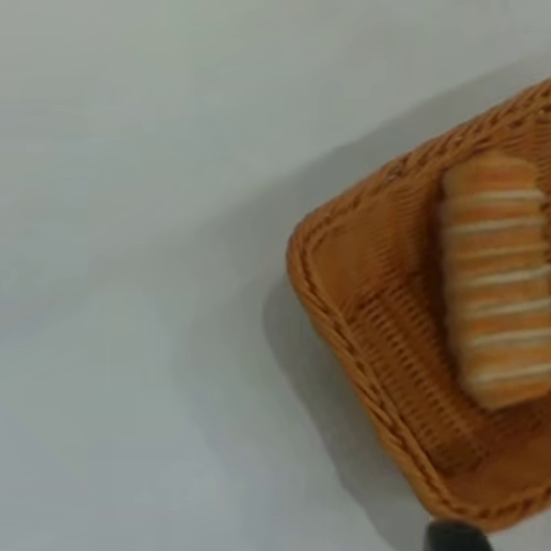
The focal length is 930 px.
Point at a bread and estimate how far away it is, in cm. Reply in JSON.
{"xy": [498, 280], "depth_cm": 53.0}
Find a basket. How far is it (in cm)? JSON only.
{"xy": [375, 318], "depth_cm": 56.8}
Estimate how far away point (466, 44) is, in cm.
65.0
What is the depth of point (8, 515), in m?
0.505
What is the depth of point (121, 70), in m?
0.630
